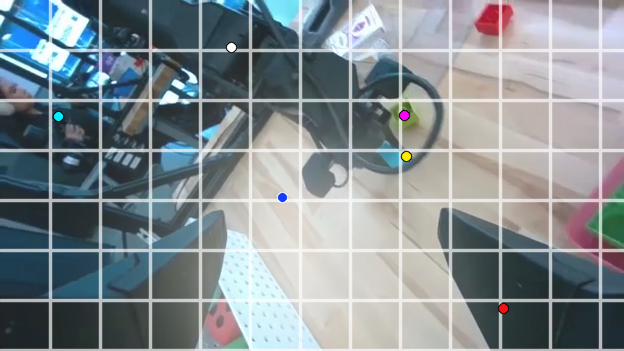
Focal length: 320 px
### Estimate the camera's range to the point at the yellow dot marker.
around 417 millimetres

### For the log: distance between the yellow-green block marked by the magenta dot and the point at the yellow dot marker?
around 68 millimetres

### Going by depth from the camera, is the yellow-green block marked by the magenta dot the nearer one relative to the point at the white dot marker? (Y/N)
N

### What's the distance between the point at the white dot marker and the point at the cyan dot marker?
around 1842 millimetres

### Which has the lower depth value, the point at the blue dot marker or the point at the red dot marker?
the point at the red dot marker

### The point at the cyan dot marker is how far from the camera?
around 1653 millimetres

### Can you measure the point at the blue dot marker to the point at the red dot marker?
around 520 millimetres

